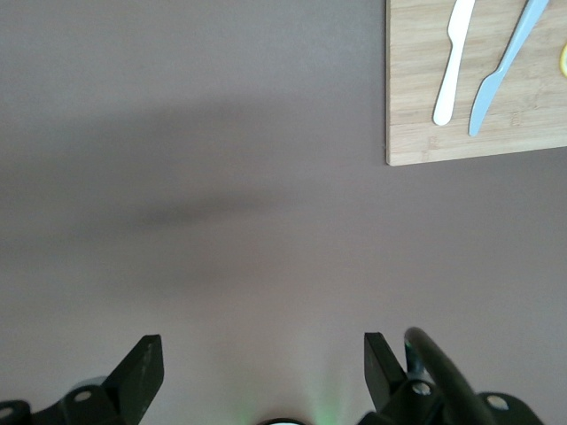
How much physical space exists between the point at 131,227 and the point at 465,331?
56.8cm

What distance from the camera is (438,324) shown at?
1.893ft

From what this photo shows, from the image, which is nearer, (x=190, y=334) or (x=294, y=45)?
(x=294, y=45)

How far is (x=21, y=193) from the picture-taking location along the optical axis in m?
0.46

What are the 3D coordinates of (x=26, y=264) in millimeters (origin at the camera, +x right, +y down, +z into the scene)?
(-380, 74, 497)

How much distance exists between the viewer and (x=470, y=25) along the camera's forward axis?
400 mm

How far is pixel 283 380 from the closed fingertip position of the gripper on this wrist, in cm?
50.1

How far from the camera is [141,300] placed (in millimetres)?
529

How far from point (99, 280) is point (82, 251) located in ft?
0.17

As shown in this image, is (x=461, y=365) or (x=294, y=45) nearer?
(x=294, y=45)

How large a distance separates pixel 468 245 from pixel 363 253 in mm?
163

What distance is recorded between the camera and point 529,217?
1.671ft

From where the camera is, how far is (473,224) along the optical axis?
51.0 centimetres

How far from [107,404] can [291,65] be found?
1.311 ft

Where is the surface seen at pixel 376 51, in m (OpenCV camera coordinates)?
(0.111, -0.198, 0.416)

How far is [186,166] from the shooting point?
0.46 metres

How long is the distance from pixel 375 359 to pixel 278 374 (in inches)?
20.58

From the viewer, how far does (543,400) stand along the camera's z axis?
2.164 ft

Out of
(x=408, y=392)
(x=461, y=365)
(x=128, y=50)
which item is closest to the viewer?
(x=408, y=392)

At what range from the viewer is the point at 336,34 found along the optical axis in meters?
0.41

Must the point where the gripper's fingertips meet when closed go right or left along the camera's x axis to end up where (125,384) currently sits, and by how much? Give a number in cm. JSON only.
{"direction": "left", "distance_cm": 4.4}

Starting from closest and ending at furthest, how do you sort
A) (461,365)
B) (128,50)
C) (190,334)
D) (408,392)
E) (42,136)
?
1. (408,392)
2. (128,50)
3. (42,136)
4. (190,334)
5. (461,365)

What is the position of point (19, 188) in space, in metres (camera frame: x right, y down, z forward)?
(-0.356, -0.035, 0.456)

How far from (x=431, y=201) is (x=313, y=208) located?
6.77 inches

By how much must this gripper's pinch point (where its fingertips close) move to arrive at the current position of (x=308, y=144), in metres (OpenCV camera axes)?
(0.041, -0.151, 0.290)

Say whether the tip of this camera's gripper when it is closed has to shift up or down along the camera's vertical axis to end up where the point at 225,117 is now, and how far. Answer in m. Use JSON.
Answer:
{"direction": "up", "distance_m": 0.183}

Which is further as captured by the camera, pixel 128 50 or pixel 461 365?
pixel 461 365
